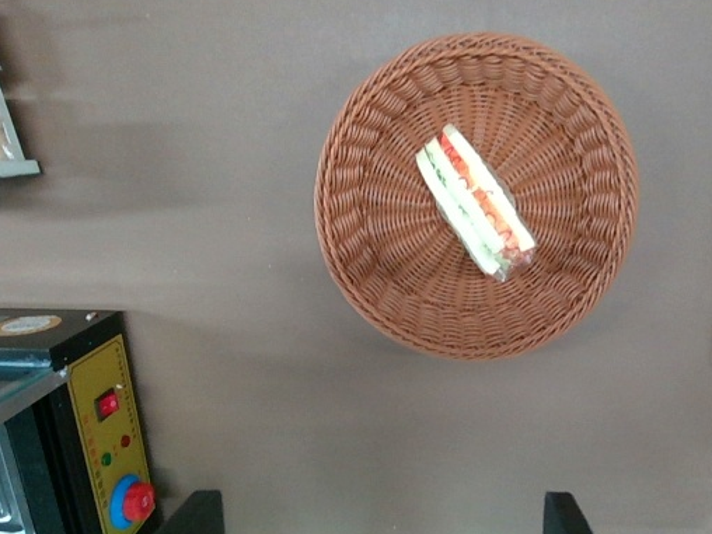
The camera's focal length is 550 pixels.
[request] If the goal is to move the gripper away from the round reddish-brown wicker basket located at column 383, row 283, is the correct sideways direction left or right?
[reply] Right
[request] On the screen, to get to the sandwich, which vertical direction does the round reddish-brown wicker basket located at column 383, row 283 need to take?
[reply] Up
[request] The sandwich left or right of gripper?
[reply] Right
